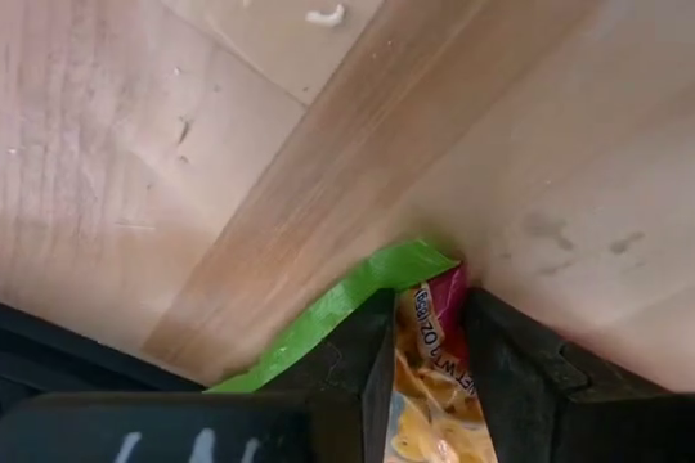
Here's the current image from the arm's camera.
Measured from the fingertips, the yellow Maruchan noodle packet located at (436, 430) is 3.1 cm away.
